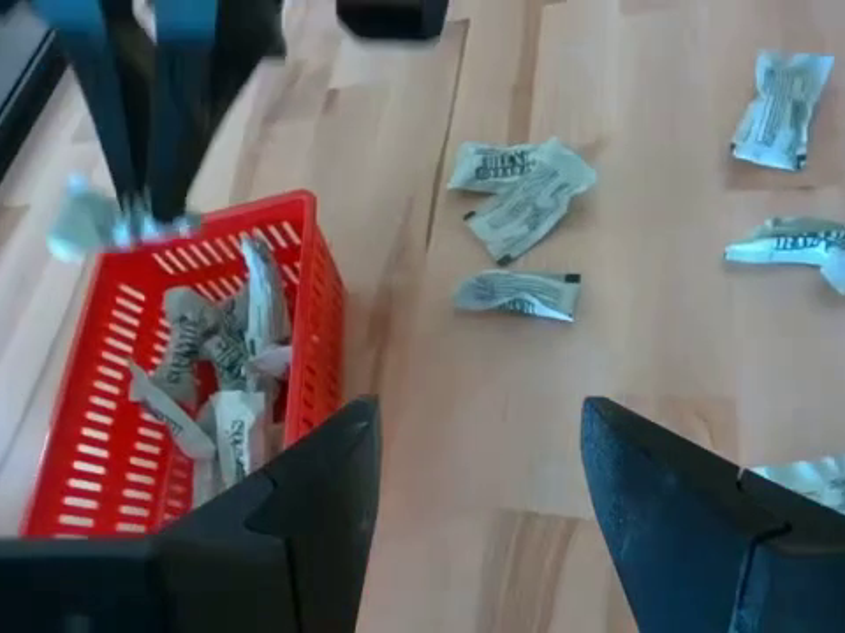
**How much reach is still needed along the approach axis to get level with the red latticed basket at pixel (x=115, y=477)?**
about 109 millimetres

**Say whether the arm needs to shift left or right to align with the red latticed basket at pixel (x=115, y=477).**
left

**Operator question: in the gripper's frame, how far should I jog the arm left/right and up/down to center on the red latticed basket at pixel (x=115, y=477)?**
146 millimetres left, 91 millimetres down

